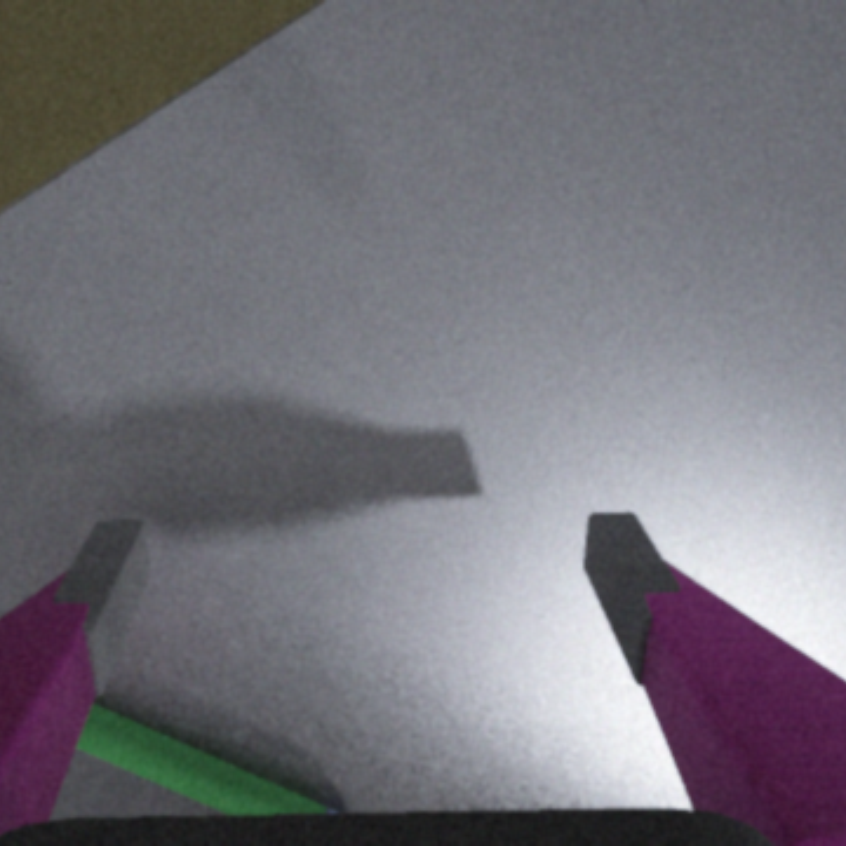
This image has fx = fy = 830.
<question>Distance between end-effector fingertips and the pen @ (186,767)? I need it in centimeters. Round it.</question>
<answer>6</answer>
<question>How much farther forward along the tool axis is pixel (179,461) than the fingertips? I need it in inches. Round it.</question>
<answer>1</answer>
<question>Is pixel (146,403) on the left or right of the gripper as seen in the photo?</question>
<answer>left</answer>
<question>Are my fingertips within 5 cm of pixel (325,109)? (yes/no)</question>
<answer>no</answer>
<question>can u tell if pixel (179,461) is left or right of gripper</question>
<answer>left</answer>
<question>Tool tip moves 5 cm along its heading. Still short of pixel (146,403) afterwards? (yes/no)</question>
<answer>no</answer>
